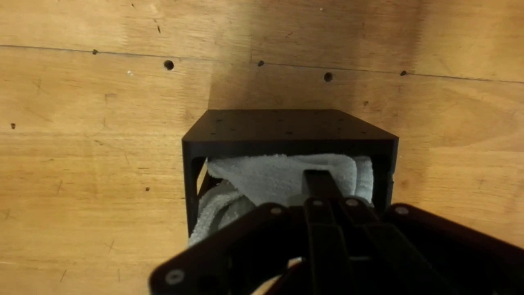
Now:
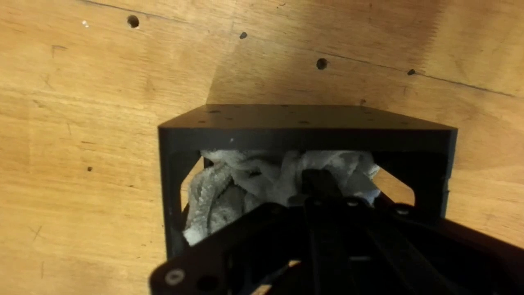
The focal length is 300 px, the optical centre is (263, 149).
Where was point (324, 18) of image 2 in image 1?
[326, 39]
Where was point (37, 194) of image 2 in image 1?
[107, 215]
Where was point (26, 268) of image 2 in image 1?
[106, 276]
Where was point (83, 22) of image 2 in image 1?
[128, 71]
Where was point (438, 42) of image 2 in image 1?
[423, 46]
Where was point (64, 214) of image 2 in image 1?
[131, 229]
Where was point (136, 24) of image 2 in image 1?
[172, 67]
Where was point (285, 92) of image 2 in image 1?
[301, 104]
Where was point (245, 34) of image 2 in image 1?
[262, 62]
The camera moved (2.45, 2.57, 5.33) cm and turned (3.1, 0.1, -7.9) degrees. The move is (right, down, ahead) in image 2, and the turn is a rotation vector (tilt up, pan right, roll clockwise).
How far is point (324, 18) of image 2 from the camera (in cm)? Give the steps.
Same point in image 1: (326, 39)
Lens distortion: small
With the camera's turn undone = (326, 39) rotated by (-3.1, -0.1, 7.9) degrees = (338, 66)
Disparity in y = 66 - 18 = 48 px
Pixels from centre = 66 - 149 = -83 px
Depth = (focal length * move down - pixels from centre * move ahead) / disparity = (300 * 2.57 - (-83) * 5.33) / 48 = (771 - (-442.39)) / 48 = 1213.39 / 48 = 25.3 cm
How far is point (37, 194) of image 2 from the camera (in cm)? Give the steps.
Same point in image 1: (107, 215)
Lens distortion: small
With the camera's turn undone = (107, 215) rotated by (-3.1, -0.1, 7.9) degrees = (96, 210)
Disparity in x = 96 - 37 = 59 px
Pixels from centre = 96 - 263 = -167 px
Depth = (focal length * move right - pixels from centre * move ahead) / disparity = (300 * 2.45 - (-167) * 5.33) / 59 = (735 - (-890.11)) / 59 = 1625.11 / 59 = 27.5 cm
